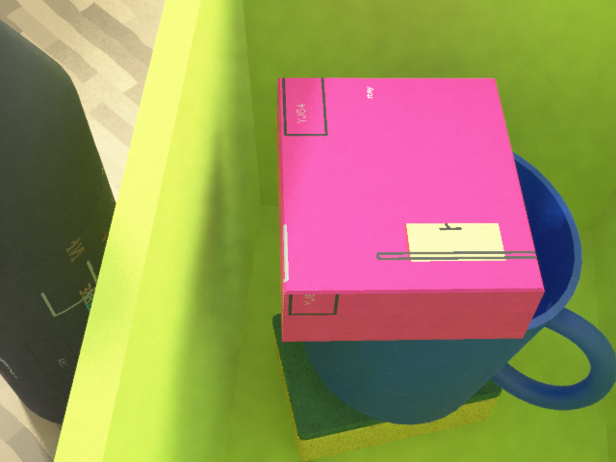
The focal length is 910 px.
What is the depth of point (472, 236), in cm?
28.0
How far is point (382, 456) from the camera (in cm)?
42.4
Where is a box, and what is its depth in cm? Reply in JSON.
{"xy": [400, 212], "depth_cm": 28.5}
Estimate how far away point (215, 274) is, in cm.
34.9
